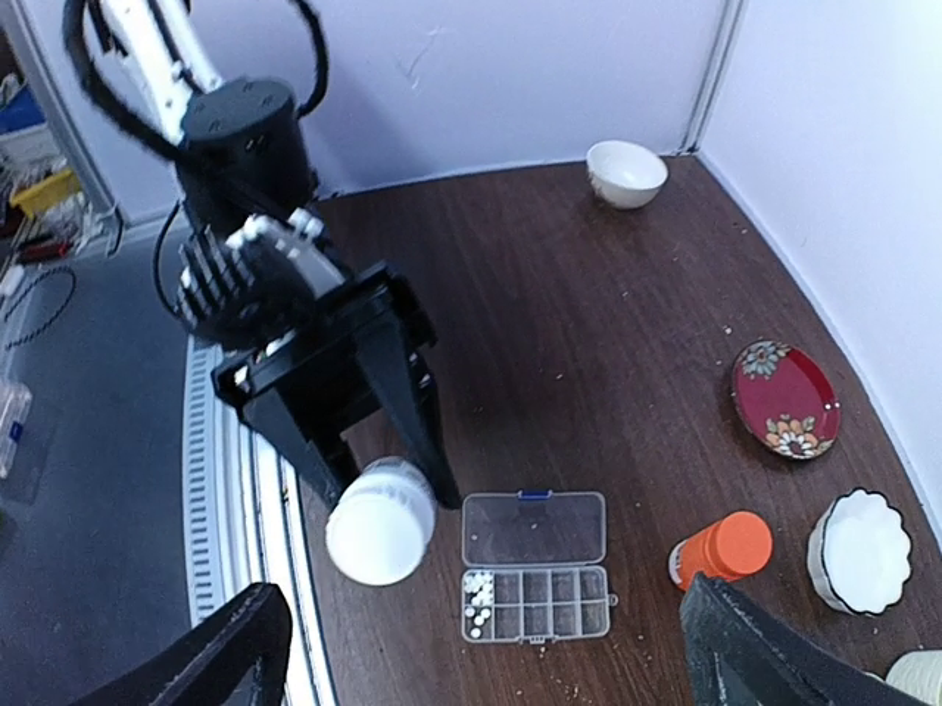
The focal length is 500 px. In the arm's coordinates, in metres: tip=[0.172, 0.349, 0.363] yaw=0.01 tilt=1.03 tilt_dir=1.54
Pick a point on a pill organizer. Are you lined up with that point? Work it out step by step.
Pill organizer: pixel (532, 544)
Spot straight below the gripper: (461, 647)
Gap right in the picture ≈ 0.064 m
Gap up in the picture ≈ 0.093 m
Picture right, in the arm's axes = (cos(yaw), sin(yaw)) = (cos(0.01), sin(0.01)) = (1.000, 0.010)
Picture up, in the arm's axes = (-sin(yaw), cos(yaw)) = (-0.010, 1.000)
Move = gap right × picture right + gap up × picture up = 0.064 × (1.000, 0.010) + 0.093 × (-0.010, 1.000) = (0.063, 0.094) m
New position = tip + move = (0.172, 0.349) + (0.063, 0.094) = (0.235, 0.443) m
Length of the move = √(0.063² + 0.094²) = 0.113 m
Lined up (within 0.02 m)? 0.113 ≥ 0.02, so no
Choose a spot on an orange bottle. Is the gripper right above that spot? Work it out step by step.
Orange bottle: pixel (730, 550)
Spot straight below the gripper: (461, 647)
Gap right in the picture ≈ 0.203 m
Gap up in the picture ≈ 0.052 m
Picture right, in the arm's axes = (cos(yaw), sin(yaw)) = (cos(0.01), sin(0.01)) = (1.000, 0.010)
Picture up, in the arm's axes = (-sin(yaw), cos(yaw)) = (-0.010, 1.000)
Move = gap right × picture right + gap up × picture up = 0.203 × (1.000, 0.010) + 0.052 × (-0.010, 1.000) = (0.202, 0.054) m
New position = tip + move = (0.172, 0.349) + (0.202, 0.054) = (0.374, 0.403) m
Length of the move = √(0.202² + 0.054²) = 0.209 m
Lined up (within 0.02 m)? 0.209 ≥ 0.02, so no
